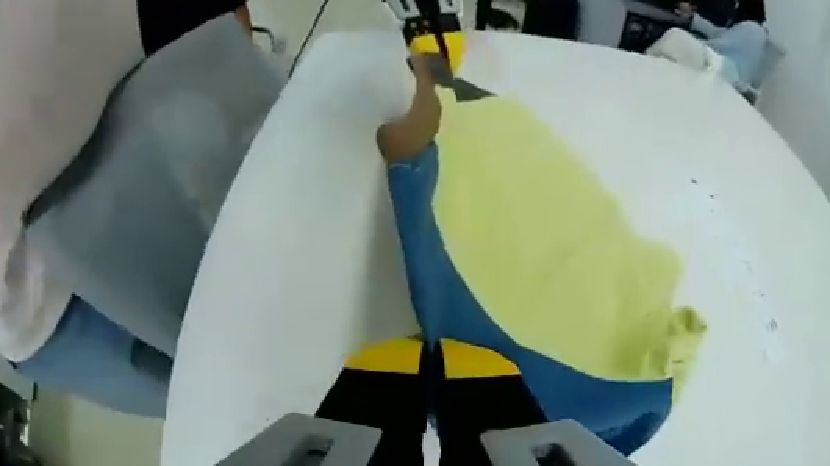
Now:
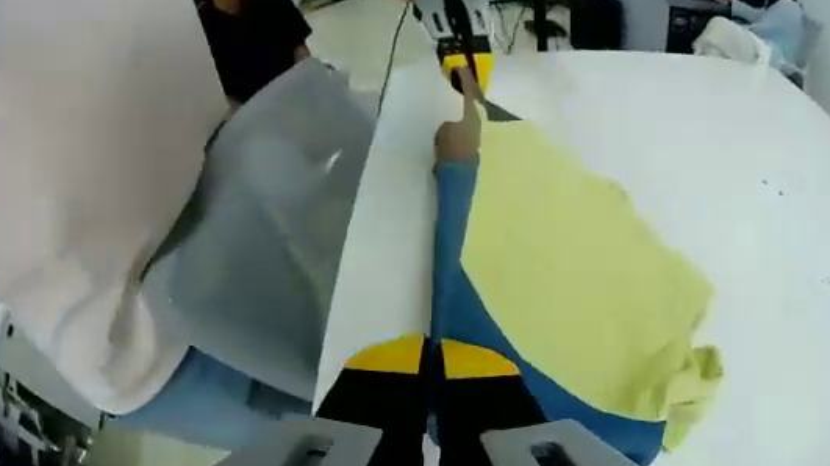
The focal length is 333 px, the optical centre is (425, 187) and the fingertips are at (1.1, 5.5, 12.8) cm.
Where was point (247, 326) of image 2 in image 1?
[135, 280]
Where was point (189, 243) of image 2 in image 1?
[84, 189]
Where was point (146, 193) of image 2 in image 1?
[47, 135]
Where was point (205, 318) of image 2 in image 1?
[93, 267]
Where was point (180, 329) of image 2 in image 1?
[66, 276]
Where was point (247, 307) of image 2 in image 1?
[138, 260]
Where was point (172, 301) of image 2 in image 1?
[59, 247]
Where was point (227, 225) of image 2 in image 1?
[128, 175]
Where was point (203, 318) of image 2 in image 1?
[92, 267]
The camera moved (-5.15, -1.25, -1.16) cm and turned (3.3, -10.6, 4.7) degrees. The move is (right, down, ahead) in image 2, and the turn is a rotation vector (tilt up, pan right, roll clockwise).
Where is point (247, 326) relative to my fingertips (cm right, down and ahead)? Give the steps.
Same point in image 1: (135, 280)
Lens distortion: too large to triangulate
Estimated depth ≈ 23.9 cm
Right of the camera ≈ -15.3 cm
Down from the camera ≈ 12.0 cm
Offset = (right, down, depth) - fingertips = (-15.3, 12.0, 23.9) - (1.1, 5.5, 12.8) = (-16.4, 6.5, 11.1) cm
Would closing now pinch that exact spot? no
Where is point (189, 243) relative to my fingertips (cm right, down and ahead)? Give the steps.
Same point in image 1: (84, 189)
Lens distortion: large, but it mostly cancels out here
Without the rotation = (84, 189) rotated by (-3.3, 10.6, -4.7) degrees = (192, 228)
Parallax in y = 228 - 243 = -15 px
Pixels from centre = 228 - 187 = 41 px
Depth = (focal length * move down - pixels from centre * move ahead) / parallax = (333 * (-1.25) - 41 * (-1.16)) / (-15) = (-416.25 - (-47.56)) / (-15) = -368.69 / (-15) = 24.6 cm
Right of the camera ≈ -21.6 cm
Down from the camera ≈ 5.1 cm
Offset = (right, down, depth) - fingertips = (-21.6, 5.1, 24.6) - (1.1, 5.5, 12.8) = (-22.7, -0.4, 11.8) cm
Would closing now pinch that exact spot? no
